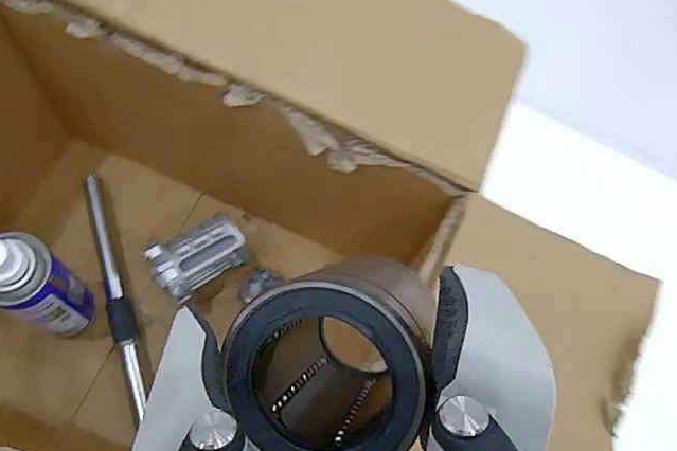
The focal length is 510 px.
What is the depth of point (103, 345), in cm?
36.4
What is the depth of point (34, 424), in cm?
34.6
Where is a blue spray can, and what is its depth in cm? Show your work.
Location: (16, 274)
Endpoints: (18, 316), (49, 251)
Apparent size = √((49 − 18)² + (316 − 251)²) = 72 px
Real size ≈ 4.0 cm
Depth = focal length × real size / apparent size = 510 × 4.0 / 72 = 28.3 cm
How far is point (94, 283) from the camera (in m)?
0.37
